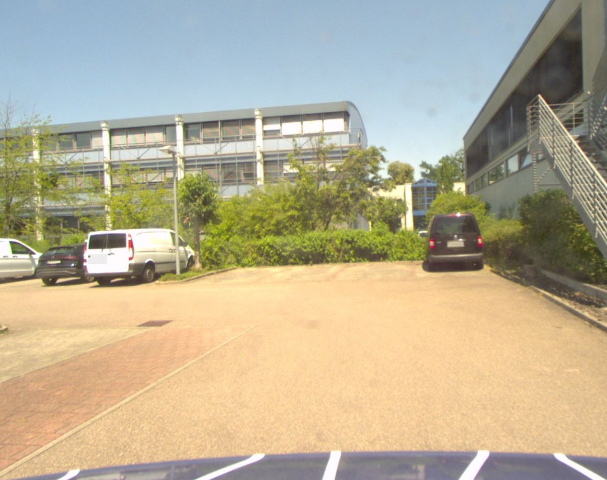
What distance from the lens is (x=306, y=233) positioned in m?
19.4

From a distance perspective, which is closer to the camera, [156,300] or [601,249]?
[601,249]

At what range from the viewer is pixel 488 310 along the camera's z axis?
8.34 m

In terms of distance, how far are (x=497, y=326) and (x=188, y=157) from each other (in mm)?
27950

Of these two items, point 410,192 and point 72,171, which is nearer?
point 72,171

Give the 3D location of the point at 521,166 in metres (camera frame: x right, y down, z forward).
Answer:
(12.16, -4.04, 23.17)

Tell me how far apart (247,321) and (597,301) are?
636cm

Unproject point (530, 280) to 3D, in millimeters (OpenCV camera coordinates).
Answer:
(5633, 998, 10381)

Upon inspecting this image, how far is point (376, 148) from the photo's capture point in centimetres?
2045

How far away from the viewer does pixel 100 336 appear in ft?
27.5

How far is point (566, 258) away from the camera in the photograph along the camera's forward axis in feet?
27.1

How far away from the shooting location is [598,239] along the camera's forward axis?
22.4ft

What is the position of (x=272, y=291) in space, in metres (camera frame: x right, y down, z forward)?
(-0.81, 1.46, 12.51)

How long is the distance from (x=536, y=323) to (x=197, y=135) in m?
34.8

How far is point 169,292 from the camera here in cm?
1378

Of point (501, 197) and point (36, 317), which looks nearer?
point (36, 317)

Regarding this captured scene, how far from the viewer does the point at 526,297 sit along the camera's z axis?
9.30 metres

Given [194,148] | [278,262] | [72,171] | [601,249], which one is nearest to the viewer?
[601,249]

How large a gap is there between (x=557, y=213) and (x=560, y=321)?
2.46m

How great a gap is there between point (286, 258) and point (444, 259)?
305 inches

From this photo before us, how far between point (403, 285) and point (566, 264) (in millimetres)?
4567

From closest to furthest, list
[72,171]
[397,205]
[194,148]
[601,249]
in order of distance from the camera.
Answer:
[601,249], [72,171], [194,148], [397,205]

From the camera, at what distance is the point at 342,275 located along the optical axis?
49.4 ft
